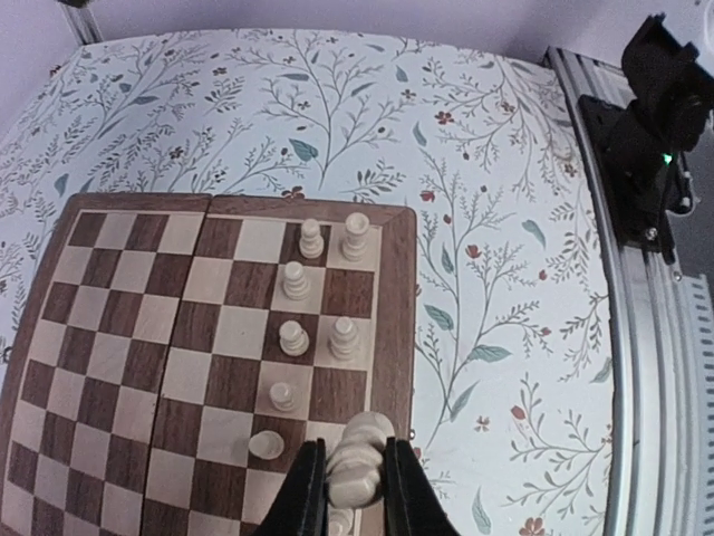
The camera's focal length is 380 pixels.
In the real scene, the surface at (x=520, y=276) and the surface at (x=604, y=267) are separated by 8.3 centimeters, point to point.
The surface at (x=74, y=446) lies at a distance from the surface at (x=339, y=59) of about 42.4 centimeters.
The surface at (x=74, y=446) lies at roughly 17.3 centimeters from the camera.
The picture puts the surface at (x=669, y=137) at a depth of 22.2 centimeters.
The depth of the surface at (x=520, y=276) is 26.0 centimeters.
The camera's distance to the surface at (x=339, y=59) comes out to 37.8 centimeters.
